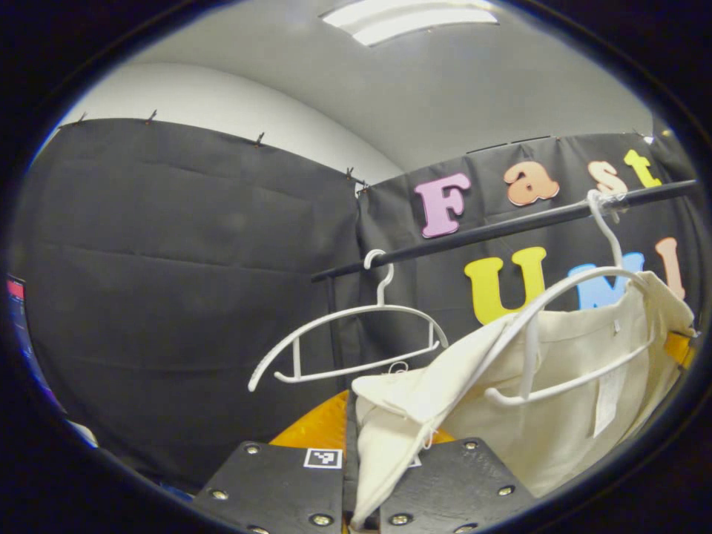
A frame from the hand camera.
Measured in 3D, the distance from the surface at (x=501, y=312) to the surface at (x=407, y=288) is 415 mm.
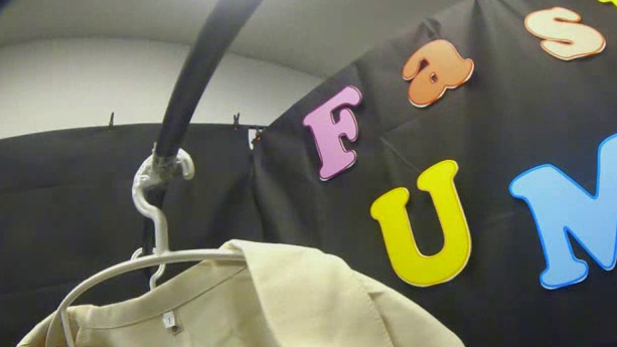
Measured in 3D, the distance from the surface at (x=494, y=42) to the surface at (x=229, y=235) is 1147 mm.
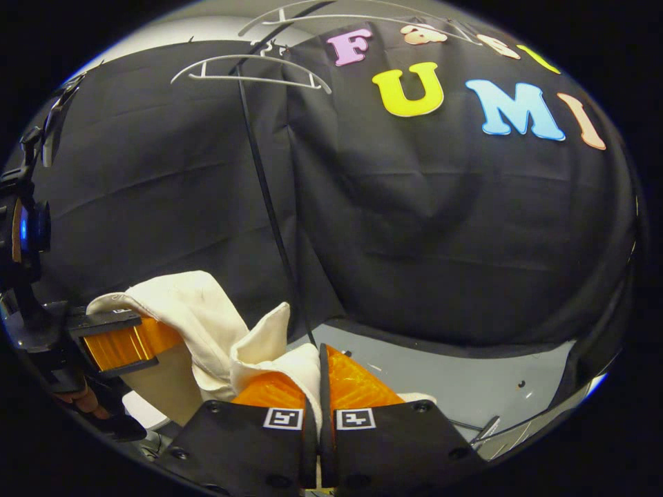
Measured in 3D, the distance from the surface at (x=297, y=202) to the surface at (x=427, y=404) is 1120 mm.
